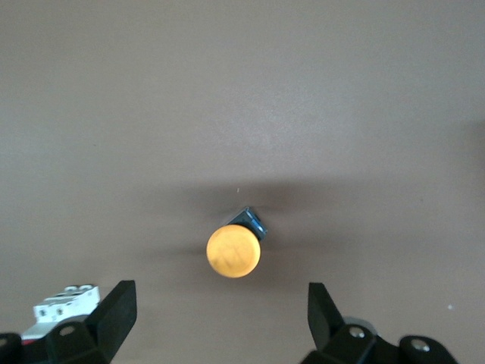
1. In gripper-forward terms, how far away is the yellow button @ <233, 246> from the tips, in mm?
approx. 47 mm
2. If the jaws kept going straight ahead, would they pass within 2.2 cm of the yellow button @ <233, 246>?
yes
